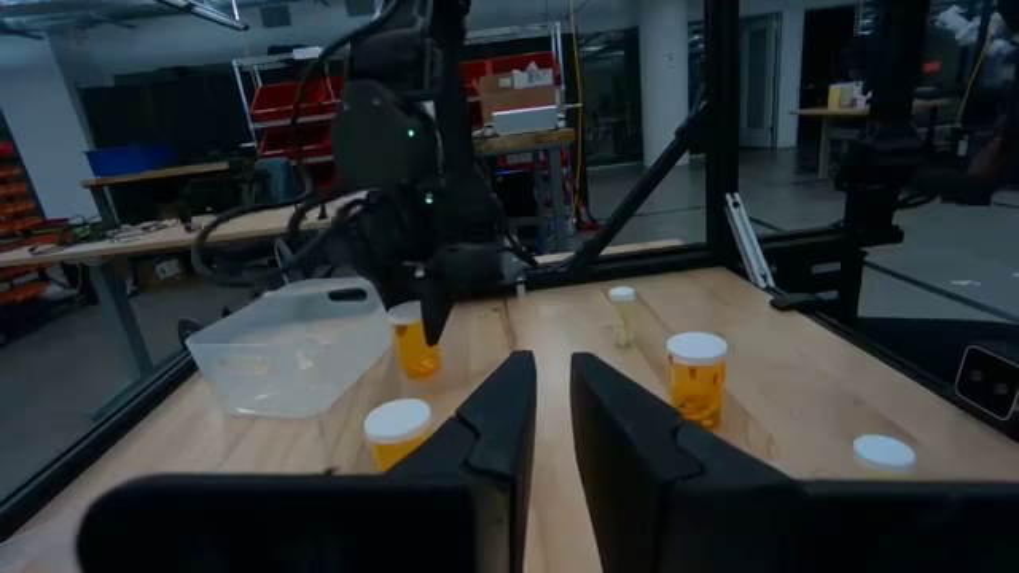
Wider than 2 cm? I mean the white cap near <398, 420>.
yes
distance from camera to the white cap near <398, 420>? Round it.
Roughly 35 cm.
